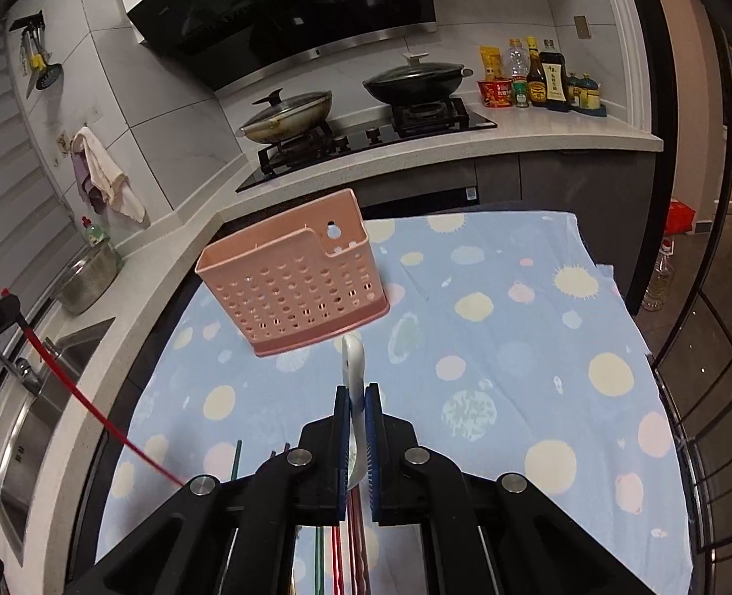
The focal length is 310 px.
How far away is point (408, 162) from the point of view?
2.223 ft

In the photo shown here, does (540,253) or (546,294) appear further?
(540,253)

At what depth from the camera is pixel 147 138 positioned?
656mm

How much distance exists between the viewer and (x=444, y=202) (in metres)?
0.76

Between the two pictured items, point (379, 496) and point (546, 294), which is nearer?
point (379, 496)

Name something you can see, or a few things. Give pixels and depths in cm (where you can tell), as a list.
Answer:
- pink perforated utensil holder (293,285): 32.9 cm
- white spoon (354,378)
- blue spotted cloth (507,333): 31.1 cm

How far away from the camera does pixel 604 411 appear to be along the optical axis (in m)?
0.21

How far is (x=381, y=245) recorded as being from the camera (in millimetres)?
496

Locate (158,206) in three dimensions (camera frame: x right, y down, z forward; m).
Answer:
(-0.611, -0.281, 0.753)

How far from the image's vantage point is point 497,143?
62.6 centimetres

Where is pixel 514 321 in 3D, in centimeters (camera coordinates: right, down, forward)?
(16.5, 2.5, 32.0)

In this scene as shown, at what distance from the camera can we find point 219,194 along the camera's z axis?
0.93 meters

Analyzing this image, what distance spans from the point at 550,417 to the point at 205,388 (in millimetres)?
407

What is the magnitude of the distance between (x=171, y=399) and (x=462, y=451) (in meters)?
0.39

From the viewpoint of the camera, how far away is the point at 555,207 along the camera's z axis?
728 millimetres

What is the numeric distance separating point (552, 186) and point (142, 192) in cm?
115.3

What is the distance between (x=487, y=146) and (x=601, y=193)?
1.297ft

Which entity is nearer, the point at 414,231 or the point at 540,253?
the point at 540,253
